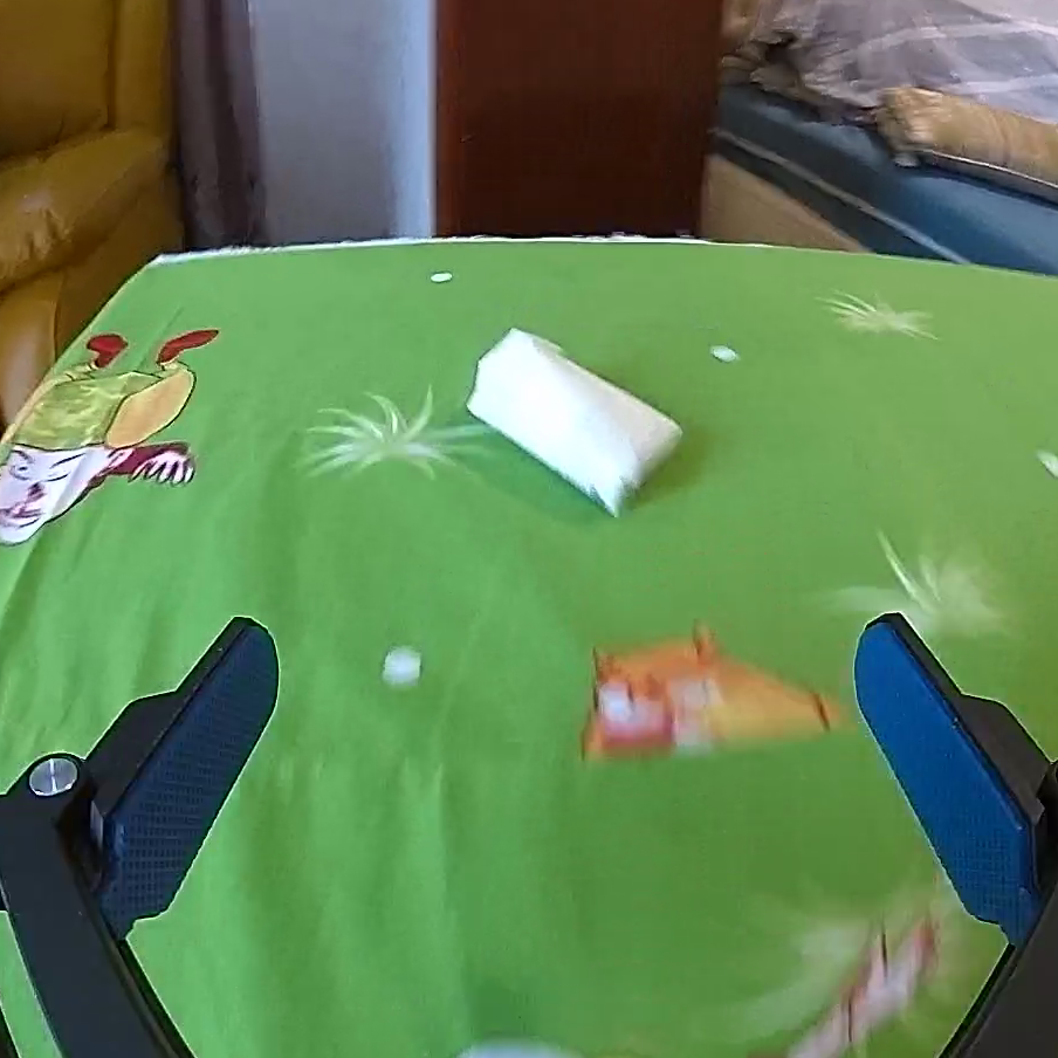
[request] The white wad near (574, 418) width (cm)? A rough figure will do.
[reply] 4
